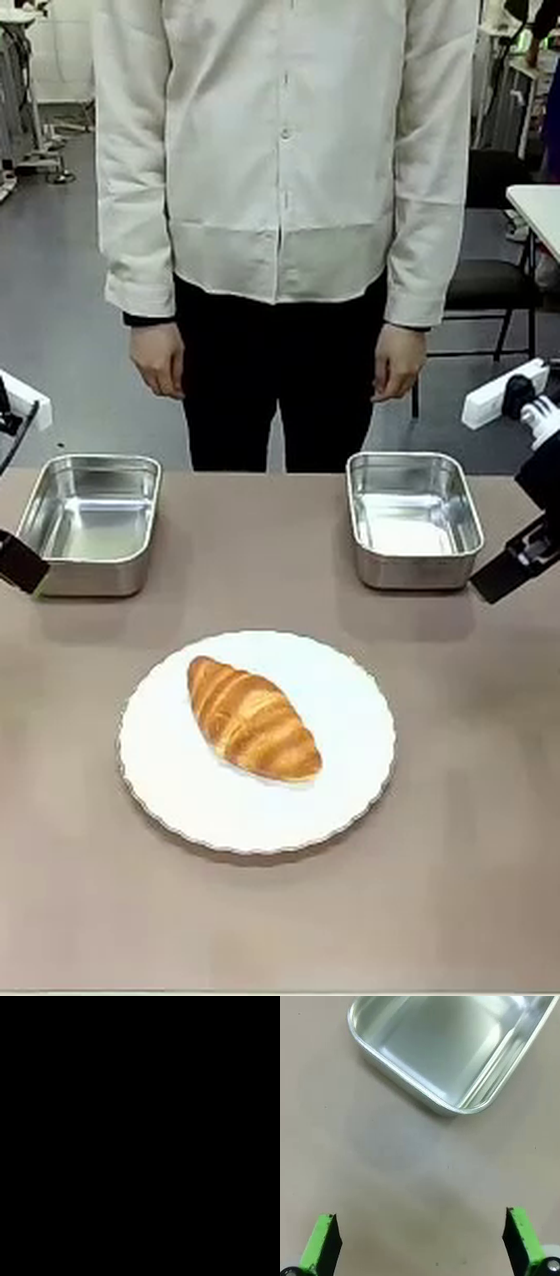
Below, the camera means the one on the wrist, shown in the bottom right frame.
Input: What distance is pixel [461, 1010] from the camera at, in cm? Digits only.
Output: 27.9
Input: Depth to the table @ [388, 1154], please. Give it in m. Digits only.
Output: 0.252
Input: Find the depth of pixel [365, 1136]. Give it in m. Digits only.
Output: 0.251
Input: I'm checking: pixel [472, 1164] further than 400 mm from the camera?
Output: No
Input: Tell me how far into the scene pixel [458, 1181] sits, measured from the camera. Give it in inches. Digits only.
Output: 10.2
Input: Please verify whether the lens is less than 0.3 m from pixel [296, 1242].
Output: Yes
